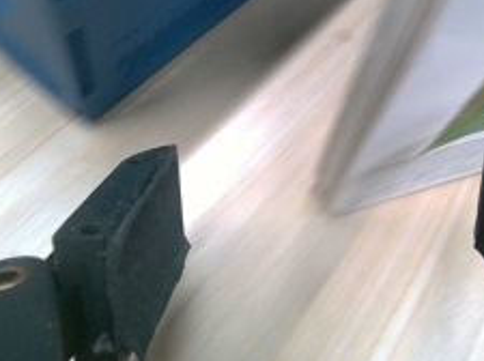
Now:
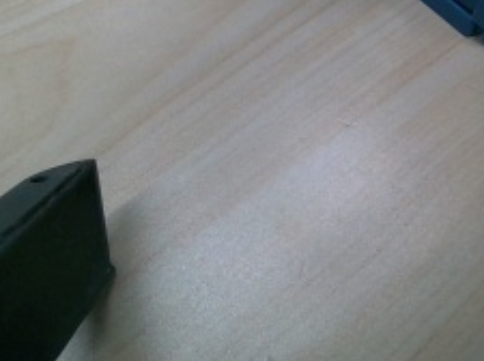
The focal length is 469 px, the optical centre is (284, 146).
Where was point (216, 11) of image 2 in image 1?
out of view
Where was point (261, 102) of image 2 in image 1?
out of view
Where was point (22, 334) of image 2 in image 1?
on the gripper
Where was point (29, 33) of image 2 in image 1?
out of view
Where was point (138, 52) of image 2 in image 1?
out of view
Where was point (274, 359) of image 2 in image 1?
out of view
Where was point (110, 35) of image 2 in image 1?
out of view
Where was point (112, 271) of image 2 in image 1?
on the gripper
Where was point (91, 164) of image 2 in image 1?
on the gripper
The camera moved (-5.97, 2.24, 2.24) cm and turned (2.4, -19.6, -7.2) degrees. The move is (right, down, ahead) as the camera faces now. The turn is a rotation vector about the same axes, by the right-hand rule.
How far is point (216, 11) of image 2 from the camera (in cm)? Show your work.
In image 1: out of view, so can't triangulate
Depth by eye ≈ 13.0 cm
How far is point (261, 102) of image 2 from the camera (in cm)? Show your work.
In image 1: out of view, so can't triangulate
Depth by eye ≈ 11.7 cm
